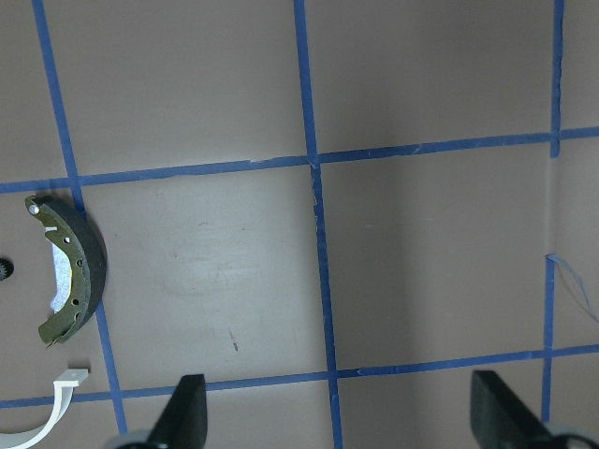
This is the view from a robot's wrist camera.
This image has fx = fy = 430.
the small black toothed bearing gear approach-axis distance ahead of gripper: 28.6 cm
hand lateral shift for the small black toothed bearing gear: left 32.1 cm
